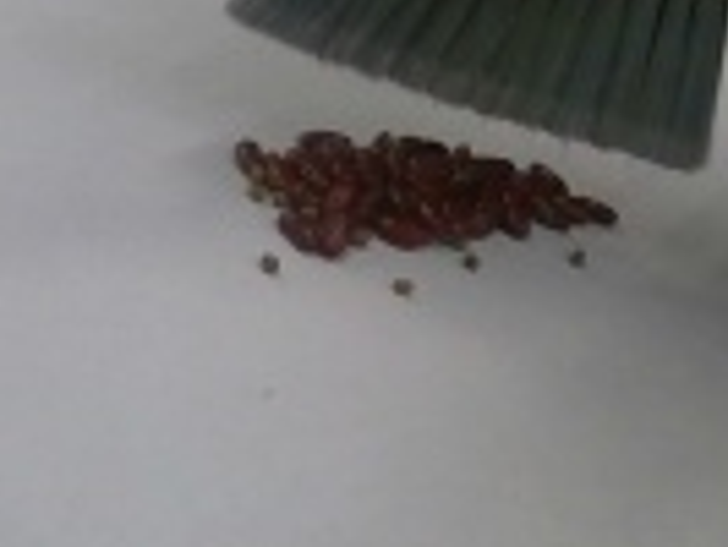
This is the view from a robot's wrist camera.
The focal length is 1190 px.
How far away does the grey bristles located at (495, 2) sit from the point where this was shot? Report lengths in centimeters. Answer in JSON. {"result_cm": 32.7}
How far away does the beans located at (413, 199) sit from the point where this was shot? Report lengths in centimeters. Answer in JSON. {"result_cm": 36.1}
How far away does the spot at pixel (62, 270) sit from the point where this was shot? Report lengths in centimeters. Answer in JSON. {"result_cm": 28.5}
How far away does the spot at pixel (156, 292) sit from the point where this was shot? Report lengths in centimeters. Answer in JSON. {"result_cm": 28.9}
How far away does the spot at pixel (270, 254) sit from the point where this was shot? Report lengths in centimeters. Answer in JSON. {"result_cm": 31.5}
